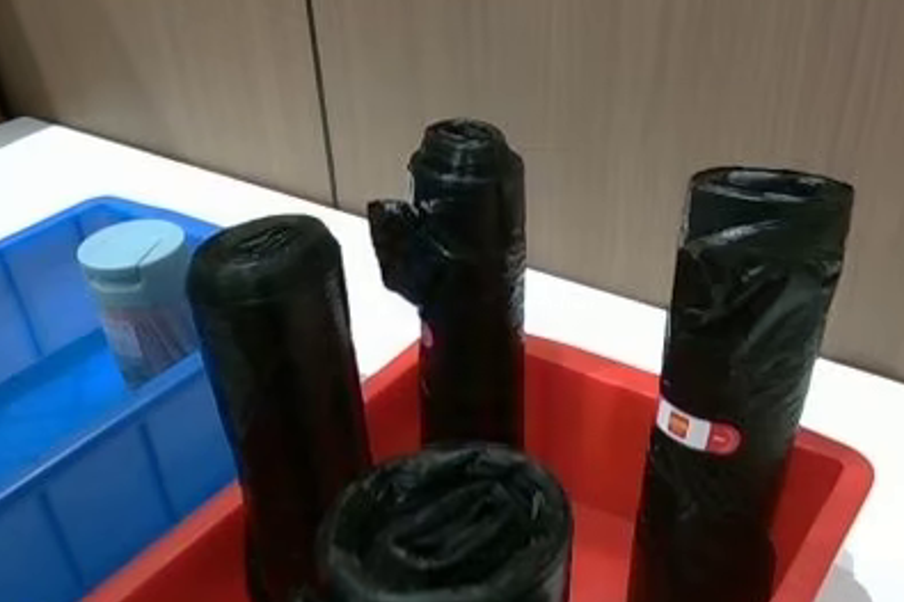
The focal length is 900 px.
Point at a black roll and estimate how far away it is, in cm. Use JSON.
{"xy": [760, 255], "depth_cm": 24.2}
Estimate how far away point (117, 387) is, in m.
0.468
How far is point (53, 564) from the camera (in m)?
0.333
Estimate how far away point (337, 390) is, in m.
0.250
